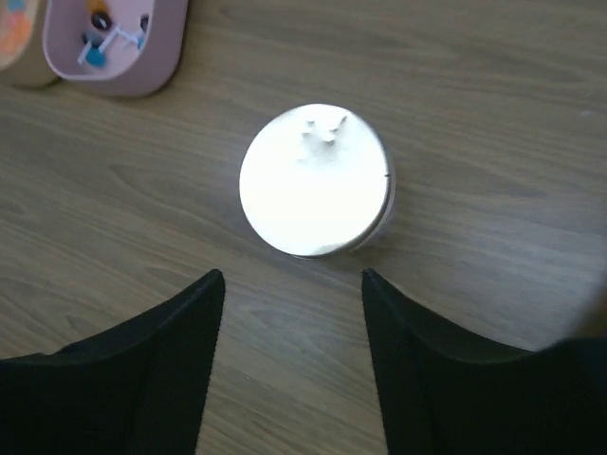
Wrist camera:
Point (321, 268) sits 25.2 cm from the camera.
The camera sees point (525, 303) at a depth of 21.7 cm.
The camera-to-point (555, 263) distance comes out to 21.4 cm.
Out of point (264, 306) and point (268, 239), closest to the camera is point (268, 239).
